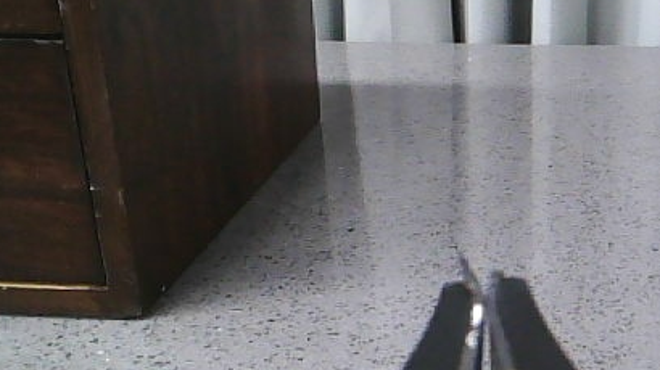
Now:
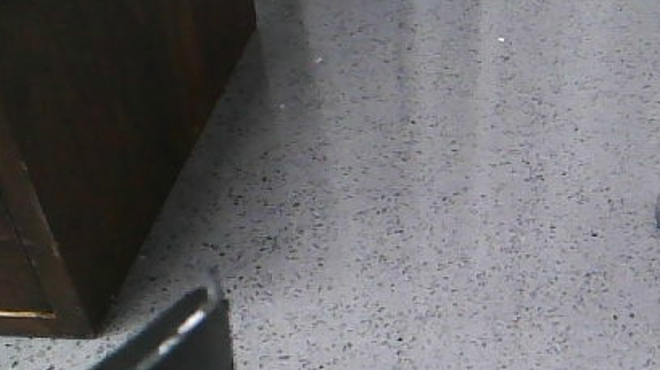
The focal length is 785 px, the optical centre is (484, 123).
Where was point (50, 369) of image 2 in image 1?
[94, 341]
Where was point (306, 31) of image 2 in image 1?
[366, 123]
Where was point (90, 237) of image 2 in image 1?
[153, 208]
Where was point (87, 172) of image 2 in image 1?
[159, 142]
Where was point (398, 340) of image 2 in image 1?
hidden
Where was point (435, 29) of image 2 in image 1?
[488, 121]
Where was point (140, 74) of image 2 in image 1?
[215, 87]
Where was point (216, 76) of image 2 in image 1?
[280, 141]
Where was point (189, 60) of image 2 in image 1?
[258, 107]
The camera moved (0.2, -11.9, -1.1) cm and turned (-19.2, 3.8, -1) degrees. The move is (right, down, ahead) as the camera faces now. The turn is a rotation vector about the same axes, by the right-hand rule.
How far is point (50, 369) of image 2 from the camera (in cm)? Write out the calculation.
Match in image 1: (94, 341)
Lens distortion: small
Corrected for the turn = (94, 341) rotated by (19.2, -3.8, 1) degrees = (40, 68)
Parallax in y = 68 - 369 = -301 px
Pixels from centre = 68 - 123 = -55 px
Depth = (focal length * move down - pixels from centre * move ahead) / parallax = (785 * (-11.9) - (-55) * (-1.1)) / (-301) = (-9341.5 - 60.5) / (-301) = -9402 / (-301) = 31.2 cm
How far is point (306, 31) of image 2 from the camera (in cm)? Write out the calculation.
Match in image 1: (366, 123)
Lens distortion: small
Corrected for the turn = (366, 123) rotated by (19.2, -3.8, 1) degrees = (305, -155)
Parallax in y = -155 - 31 = -186 px
Pixels from centre = -155 - 123 = -278 px
Depth = (focal length * move down - pixels from centre * move ahead) / parallax = (785 * (-11.9) - (-278) * (-1.1)) / (-186) = (-9341.5 - 305.8) / (-186) = -9647.3 / (-186) = 51.9 cm
